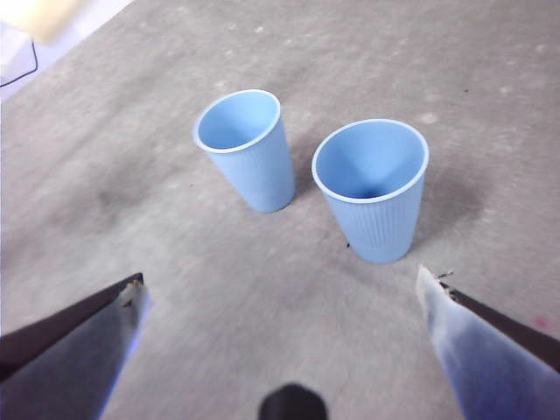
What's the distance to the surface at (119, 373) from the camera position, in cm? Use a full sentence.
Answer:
The range from the camera to the surface at (119, 373) is 11.3 cm.
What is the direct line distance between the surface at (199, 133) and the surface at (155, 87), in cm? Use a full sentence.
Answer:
The actual distance between the surface at (199, 133) and the surface at (155, 87) is close to 33.7 cm.
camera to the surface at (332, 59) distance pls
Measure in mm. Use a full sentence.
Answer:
Seen from the camera, the surface at (332, 59) lies at a depth of 556 mm.
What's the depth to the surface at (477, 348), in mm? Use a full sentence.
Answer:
The estimated depth of the surface at (477, 348) from the camera is 102 mm.
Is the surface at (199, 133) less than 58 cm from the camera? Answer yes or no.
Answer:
Yes.
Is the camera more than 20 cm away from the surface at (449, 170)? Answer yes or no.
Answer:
Yes.
